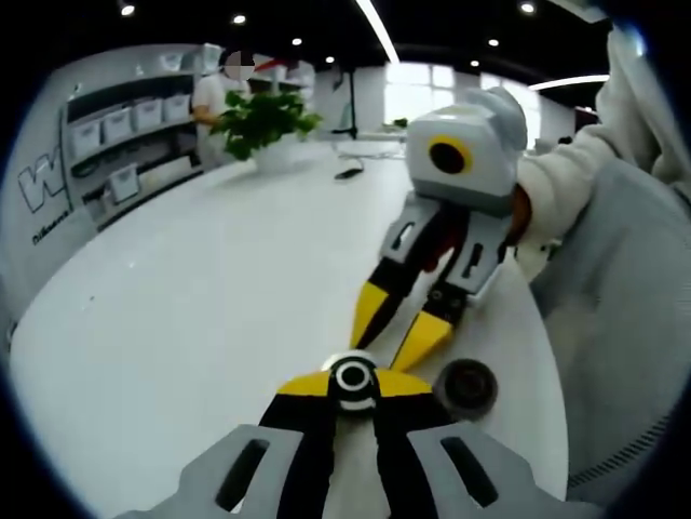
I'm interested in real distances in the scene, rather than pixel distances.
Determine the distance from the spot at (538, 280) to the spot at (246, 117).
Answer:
74.9 cm
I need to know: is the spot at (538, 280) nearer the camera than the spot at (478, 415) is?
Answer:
no
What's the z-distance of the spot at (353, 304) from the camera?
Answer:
19.6 cm
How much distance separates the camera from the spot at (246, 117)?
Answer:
51.5 cm
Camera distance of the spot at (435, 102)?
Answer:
375.8 cm
